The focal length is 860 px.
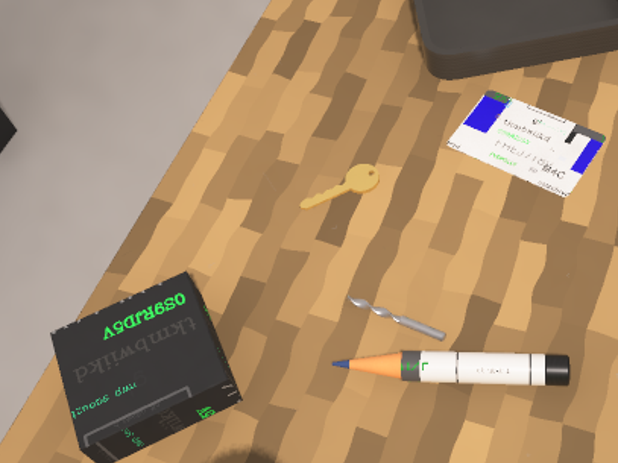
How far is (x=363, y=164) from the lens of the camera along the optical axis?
54.5 cm

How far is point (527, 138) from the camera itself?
53.3 cm

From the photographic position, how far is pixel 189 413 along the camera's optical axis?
0.463 meters

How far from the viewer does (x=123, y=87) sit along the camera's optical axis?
201.3 cm

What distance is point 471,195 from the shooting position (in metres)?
0.519

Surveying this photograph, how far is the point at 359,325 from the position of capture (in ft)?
1.596

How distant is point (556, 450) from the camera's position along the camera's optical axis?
424 millimetres

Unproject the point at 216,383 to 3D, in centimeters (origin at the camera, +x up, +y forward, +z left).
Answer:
(-7.8, 45.2, 4.7)

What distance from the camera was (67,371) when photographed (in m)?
0.475

